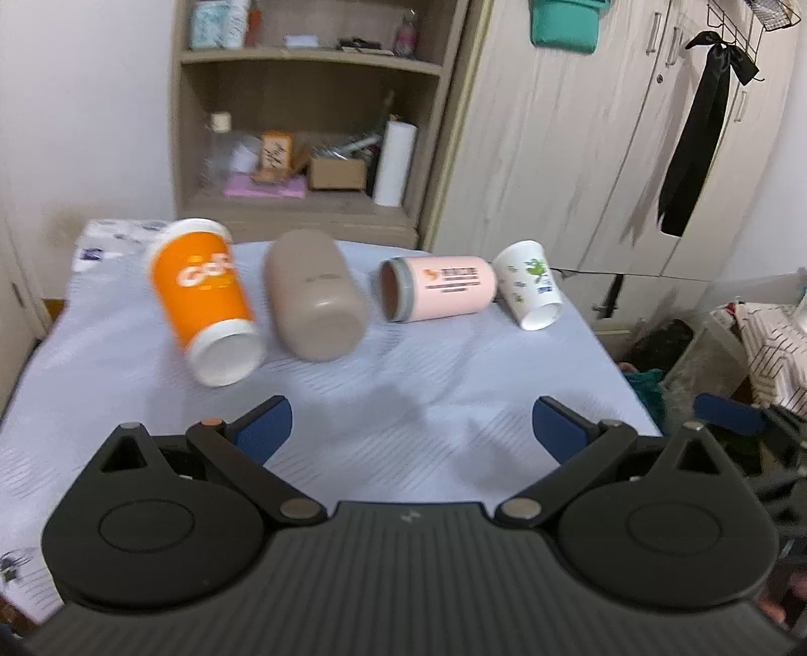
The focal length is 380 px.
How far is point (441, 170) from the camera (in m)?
0.64
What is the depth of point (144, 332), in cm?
28.1
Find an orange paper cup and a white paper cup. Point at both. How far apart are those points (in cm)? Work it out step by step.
Orange paper cup: pixel (191, 272), depth: about 25.8 cm
White paper cup: pixel (528, 288), depth: about 38.0 cm
Offset in the image plane: about 29.4 cm
Depth offset = 38.0 - 25.8 = 12.2 cm
Straight-line distance = sqrt(offset in the image plane^2 + depth offset^2) = sqrt(29.4^2 + 12.2^2) = 31.8 cm
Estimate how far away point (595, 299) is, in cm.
92.7
